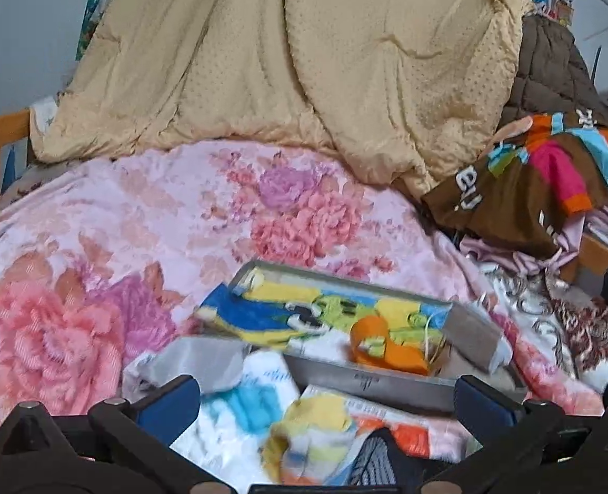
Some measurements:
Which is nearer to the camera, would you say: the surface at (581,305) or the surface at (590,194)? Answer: the surface at (581,305)
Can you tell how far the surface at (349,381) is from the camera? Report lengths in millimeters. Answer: about 361 millimetres
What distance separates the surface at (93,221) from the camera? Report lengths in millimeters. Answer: about 458 millimetres
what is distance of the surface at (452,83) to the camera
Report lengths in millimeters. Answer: about 922 millimetres
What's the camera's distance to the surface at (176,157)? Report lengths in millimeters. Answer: about 783 millimetres
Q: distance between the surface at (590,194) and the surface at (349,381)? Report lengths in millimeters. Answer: about 645 millimetres
